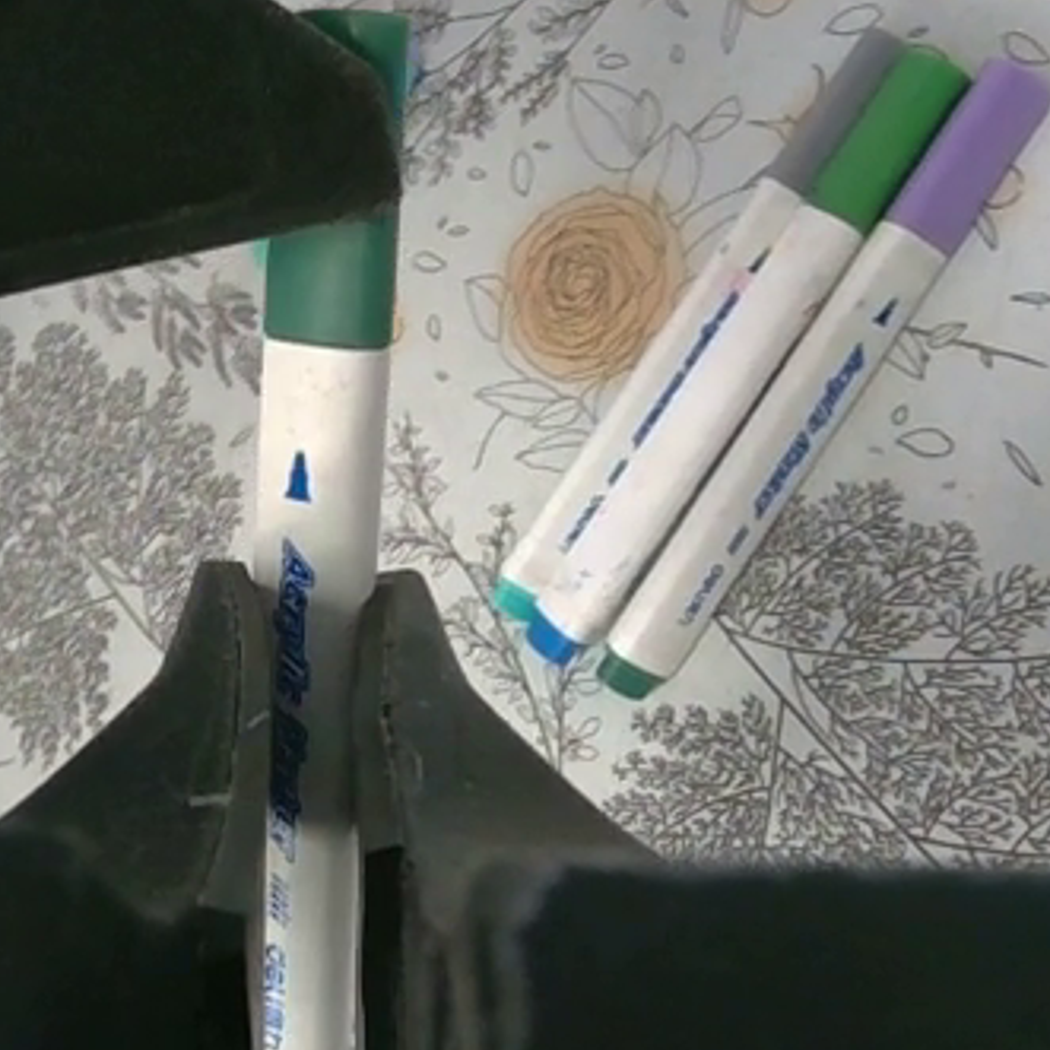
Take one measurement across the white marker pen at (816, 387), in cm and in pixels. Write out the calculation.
Actual span ≈ 12.2 cm
Edges: (616, 690), (1026, 71)
Apparent span = √((1026 - 616)² + (690 - 71)²) = 742 px
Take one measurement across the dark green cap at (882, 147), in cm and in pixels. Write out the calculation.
Actual span ≈ 3.0 cm
Edges: (838, 216), (941, 56)
Apparent span = √((941 - 838)² + (216 - 56)²) = 190 px
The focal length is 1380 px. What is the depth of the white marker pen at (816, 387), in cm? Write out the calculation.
Distance from the camera = focal length · actual span / apparent span = 1380 · 12.2 / 742 = 22.7 cm
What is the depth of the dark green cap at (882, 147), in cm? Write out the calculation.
Distance from the camera = focal length · actual span / apparent span = 1380 · 3.0 / 190 = 21.8 cm
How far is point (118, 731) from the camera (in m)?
0.10
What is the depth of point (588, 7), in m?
0.28
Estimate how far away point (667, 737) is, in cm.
24.4
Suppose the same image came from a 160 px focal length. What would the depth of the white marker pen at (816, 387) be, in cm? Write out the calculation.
Distance from the camera = focal length · actual span / apparent span = 160 · 12.2 / 742 = 2.6 cm
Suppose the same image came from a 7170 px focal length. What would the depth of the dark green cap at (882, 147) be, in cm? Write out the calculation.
Distance from the camera = focal length · actual span / apparent span = 7170 · 3.0 / 190 = 113.2 cm
